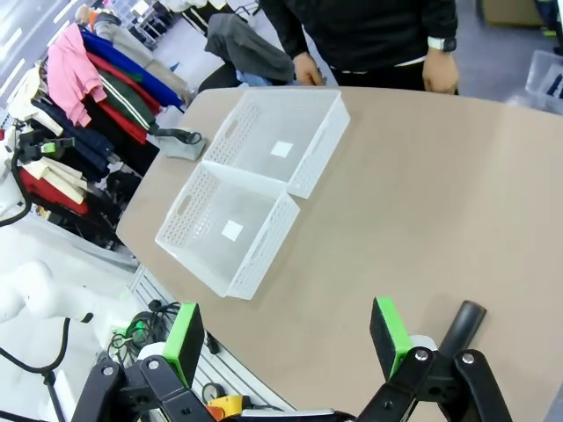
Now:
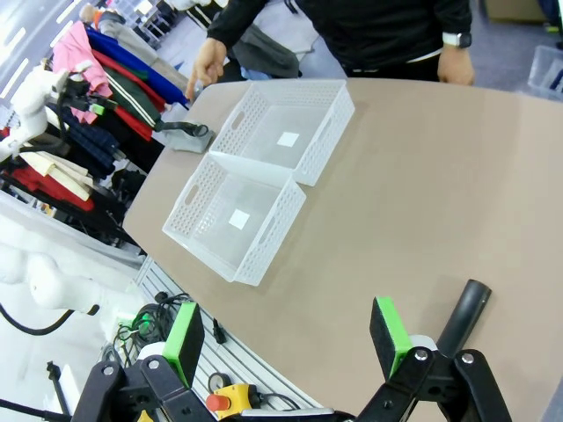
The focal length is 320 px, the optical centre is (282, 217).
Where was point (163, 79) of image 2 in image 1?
[157, 81]
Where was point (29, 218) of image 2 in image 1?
[24, 221]
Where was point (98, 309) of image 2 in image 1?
[92, 316]
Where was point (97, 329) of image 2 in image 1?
[91, 335]
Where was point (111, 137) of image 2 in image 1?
[105, 140]
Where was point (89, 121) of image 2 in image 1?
[83, 124]
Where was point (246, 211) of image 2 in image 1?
[239, 222]
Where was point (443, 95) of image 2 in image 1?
[440, 106]
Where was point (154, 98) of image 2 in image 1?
[148, 101]
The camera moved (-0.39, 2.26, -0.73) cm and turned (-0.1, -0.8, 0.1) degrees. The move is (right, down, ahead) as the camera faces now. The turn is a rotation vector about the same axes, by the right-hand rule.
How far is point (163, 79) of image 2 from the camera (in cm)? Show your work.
In image 1: (157, 81)
Lens distortion: too large to triangulate
Estimated depth ≈ 182.6 cm
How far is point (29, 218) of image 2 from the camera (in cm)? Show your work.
In image 1: (24, 221)
Lens distortion: too large to triangulate
Estimated depth ≈ 159.2 cm
